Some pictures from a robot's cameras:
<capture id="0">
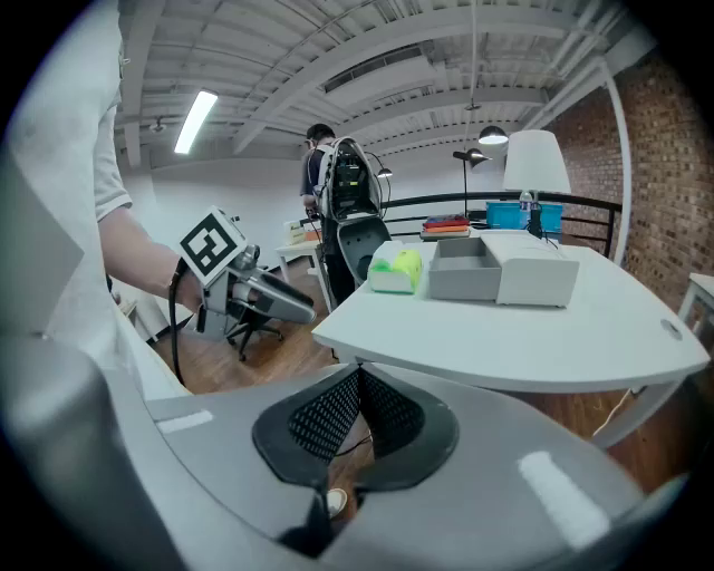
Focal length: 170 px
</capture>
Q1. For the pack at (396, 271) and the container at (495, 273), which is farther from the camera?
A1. The pack

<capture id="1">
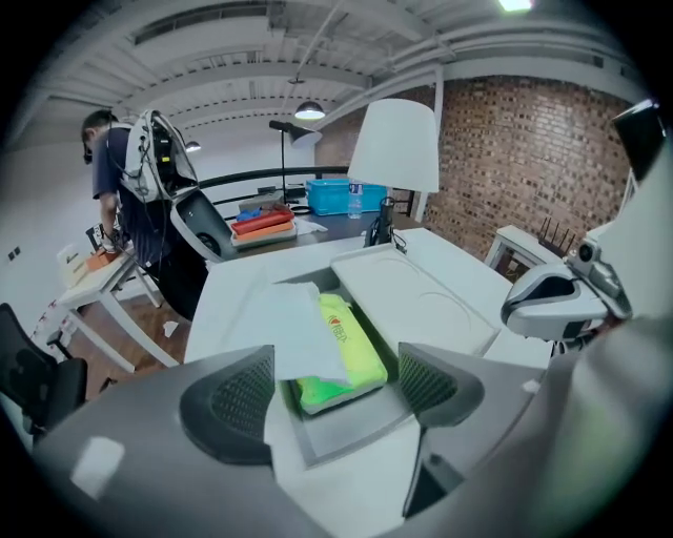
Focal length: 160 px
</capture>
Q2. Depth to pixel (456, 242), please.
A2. 5.9 feet

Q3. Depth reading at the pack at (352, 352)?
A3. 0.5 feet

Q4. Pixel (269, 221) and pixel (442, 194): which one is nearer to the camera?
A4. Pixel (269, 221)

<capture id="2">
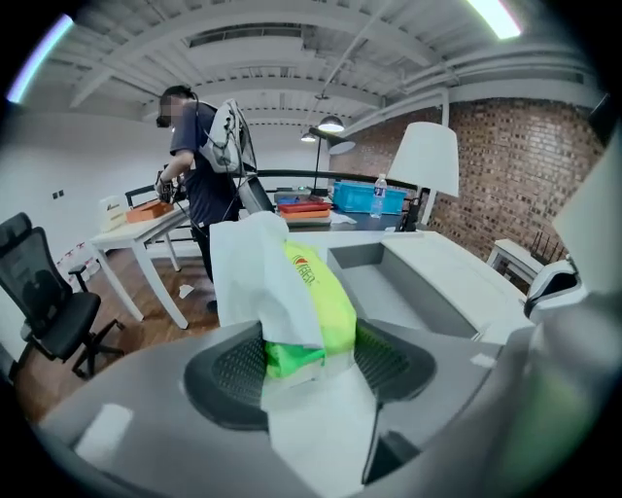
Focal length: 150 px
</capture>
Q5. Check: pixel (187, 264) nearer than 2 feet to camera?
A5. Nope

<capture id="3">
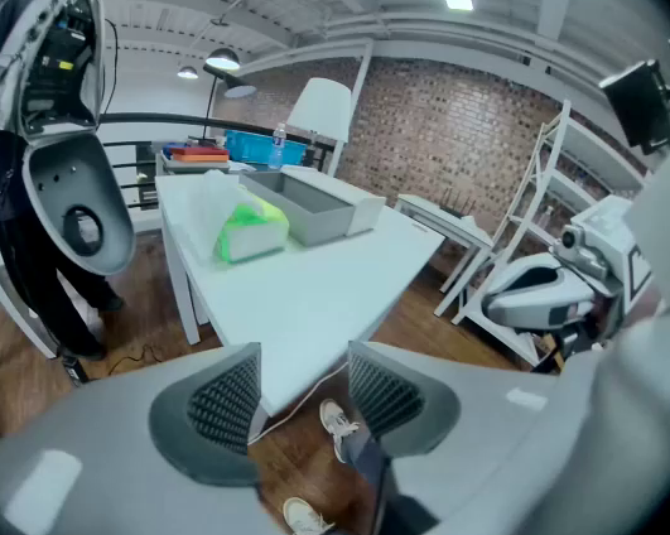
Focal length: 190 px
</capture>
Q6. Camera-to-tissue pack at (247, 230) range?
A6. 0.7 feet

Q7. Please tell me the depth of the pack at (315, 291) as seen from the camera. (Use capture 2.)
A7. 0.3 feet

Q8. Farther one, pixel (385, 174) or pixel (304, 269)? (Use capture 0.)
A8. Pixel (385, 174)

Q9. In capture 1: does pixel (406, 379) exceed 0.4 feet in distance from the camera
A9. Nope

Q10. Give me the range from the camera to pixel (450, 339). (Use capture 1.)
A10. 0.5 feet

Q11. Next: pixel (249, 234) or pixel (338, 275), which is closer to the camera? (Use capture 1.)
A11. Pixel (338, 275)

